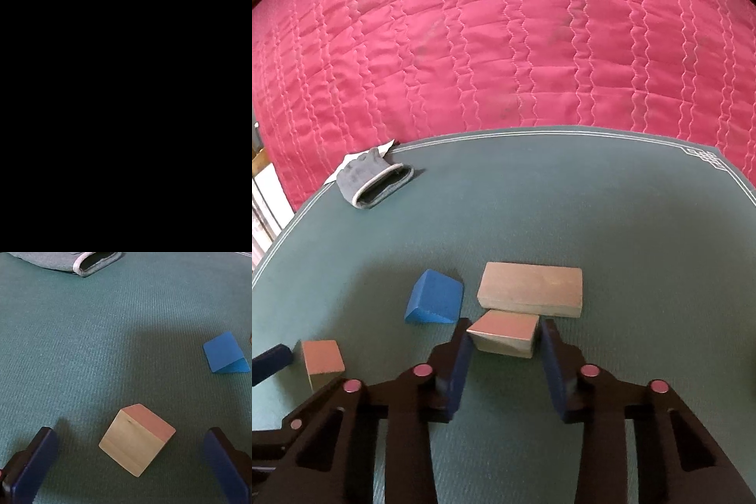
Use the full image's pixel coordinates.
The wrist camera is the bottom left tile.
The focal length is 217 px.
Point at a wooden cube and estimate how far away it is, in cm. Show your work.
Location: (137, 439)
Endpoints: (113, 419), (157, 454)
Size in pixels = √((157 - 113)² + (454 - 419)²) = 56 px
Actual size ≈ 2.9 cm
Depth = focal length × actual size / size in pixels = 217 × 2.9 / 56 = 11.2 cm
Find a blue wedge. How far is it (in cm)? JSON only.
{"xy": [225, 352], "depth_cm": 15.8}
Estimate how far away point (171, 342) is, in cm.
17.8
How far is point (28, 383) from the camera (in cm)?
14.1
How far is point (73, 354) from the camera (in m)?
0.161
